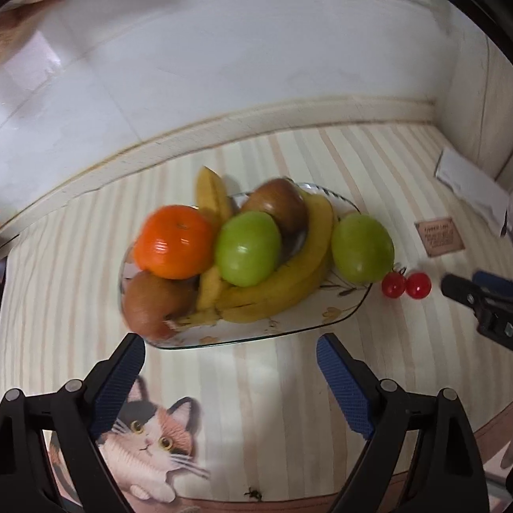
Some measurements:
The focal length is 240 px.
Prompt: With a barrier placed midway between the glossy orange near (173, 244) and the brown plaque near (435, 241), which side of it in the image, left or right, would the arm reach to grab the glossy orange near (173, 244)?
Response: Left.

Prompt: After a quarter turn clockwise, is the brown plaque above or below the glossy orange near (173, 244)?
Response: Below.

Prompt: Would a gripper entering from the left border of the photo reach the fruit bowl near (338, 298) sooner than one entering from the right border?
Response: No.

